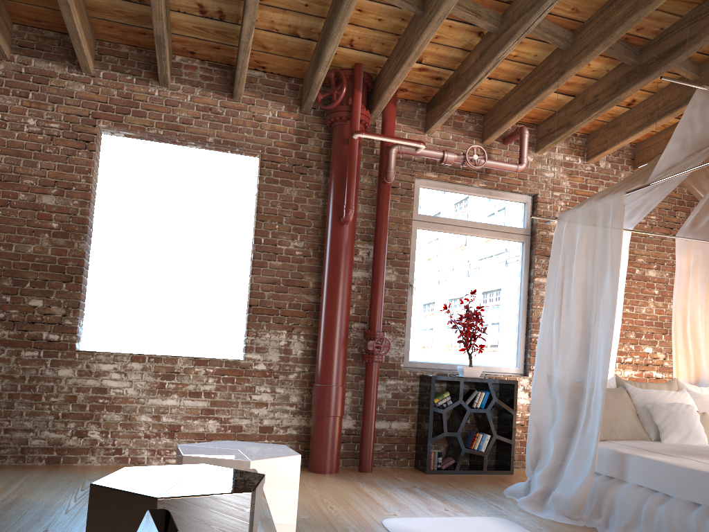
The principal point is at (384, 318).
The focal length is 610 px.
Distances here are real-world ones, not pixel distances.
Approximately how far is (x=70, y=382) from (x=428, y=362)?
3005 millimetres

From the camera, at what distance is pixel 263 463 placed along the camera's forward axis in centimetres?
268

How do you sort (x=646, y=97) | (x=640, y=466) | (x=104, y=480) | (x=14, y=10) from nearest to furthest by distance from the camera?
(x=104, y=480) → (x=640, y=466) → (x=14, y=10) → (x=646, y=97)

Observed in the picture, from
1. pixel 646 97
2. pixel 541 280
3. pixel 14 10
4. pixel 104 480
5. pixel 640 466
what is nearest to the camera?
pixel 104 480

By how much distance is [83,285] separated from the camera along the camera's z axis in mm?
4883

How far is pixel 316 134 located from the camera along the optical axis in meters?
5.42

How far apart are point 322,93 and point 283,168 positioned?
2.36ft

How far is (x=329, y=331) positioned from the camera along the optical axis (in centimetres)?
506

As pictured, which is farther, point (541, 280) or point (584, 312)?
point (541, 280)

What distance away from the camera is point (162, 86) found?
5032 millimetres

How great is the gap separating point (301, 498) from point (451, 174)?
10.8 feet

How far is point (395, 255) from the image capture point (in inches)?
220

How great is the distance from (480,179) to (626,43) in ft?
5.63

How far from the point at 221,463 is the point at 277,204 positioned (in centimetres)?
311

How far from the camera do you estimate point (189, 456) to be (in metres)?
2.65

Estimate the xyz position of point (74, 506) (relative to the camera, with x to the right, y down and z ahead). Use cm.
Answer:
(-180, 109, 355)

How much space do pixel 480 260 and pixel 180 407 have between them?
9.98 feet

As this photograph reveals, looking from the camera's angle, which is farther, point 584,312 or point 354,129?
point 354,129

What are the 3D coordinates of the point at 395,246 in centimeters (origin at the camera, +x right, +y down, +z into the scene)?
(9, -66, 559)

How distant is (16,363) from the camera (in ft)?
15.2

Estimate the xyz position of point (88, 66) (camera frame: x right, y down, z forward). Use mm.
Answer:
(-2329, -1970, 4777)

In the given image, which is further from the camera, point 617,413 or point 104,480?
point 617,413

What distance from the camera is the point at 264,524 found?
341cm
